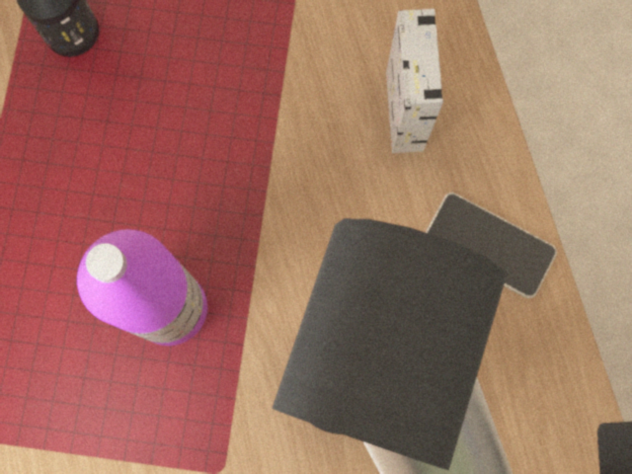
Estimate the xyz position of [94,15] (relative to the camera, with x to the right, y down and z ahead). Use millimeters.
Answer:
(-277, -277, 1055)

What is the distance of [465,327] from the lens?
40.5 cm

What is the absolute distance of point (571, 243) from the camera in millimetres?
1720

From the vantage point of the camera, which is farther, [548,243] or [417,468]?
[548,243]

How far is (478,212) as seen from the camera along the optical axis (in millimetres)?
1010

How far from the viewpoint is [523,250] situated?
100.1 centimetres

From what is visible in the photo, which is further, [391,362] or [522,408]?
[522,408]

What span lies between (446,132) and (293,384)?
68.0 cm

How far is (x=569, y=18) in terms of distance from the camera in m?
1.821

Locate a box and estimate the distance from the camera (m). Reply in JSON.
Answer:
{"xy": [414, 80], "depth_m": 0.875}

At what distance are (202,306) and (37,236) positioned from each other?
22.8cm

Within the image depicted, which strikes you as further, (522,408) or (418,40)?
(522,408)

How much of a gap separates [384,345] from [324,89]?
0.698 metres

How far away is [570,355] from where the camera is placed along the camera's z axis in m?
0.984

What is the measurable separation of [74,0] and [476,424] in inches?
28.73

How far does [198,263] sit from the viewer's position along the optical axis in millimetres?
1007

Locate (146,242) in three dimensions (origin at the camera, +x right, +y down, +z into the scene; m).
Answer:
(-0.152, 0.005, 0.759)

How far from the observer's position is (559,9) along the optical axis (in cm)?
182.5
